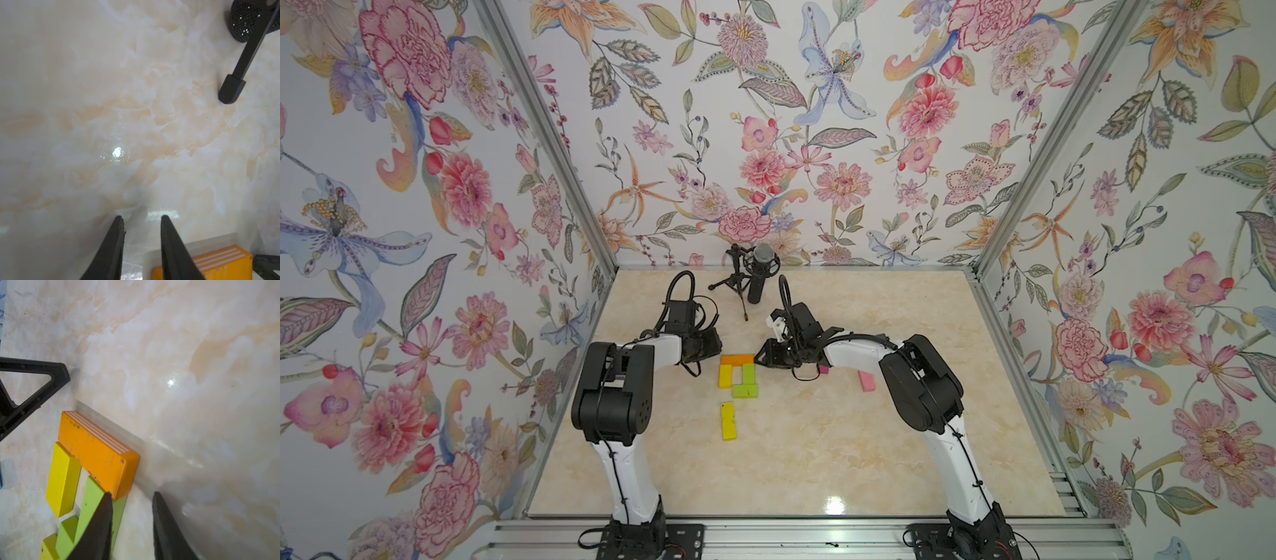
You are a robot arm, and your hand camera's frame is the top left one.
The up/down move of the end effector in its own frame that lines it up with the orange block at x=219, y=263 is 4.1 cm down.
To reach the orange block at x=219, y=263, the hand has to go right.
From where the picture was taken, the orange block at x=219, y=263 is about 11.4 cm away.
